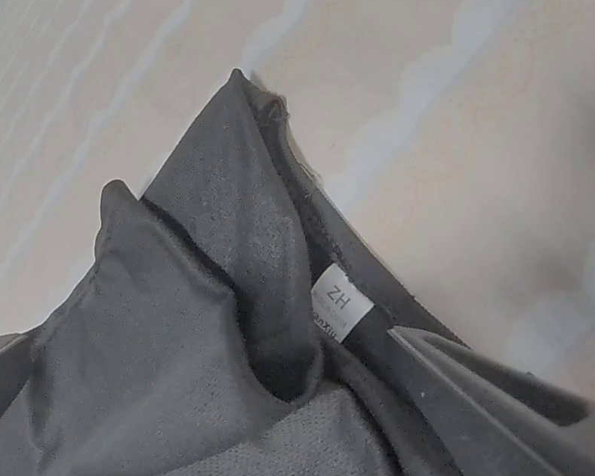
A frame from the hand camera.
- I'd like the distance from the camera to pixel (235,192).
- 0.142 m
- I need to know: is pixel (164,287) over 0.09 m from the camera? Write 1 for yes and 0 for no.
- 1
- Camera distance of pixel (213,158)?
- 0.150 m
- Between pixel (182,248) and pixel (388,323), which is at greater depth?
- pixel (182,248)
- Depth order question: does pixel (337,22) come after pixel (62,412) going away from the camera? Write 1 for yes and 0 for no.
- 0
- How far would I have to move to get from pixel (164,287) to pixel (62,412) in a straight line?
- 0.095 m
- Can you estimate how far pixel (213,158) is from pixel (235,192)?
- 0.019 m
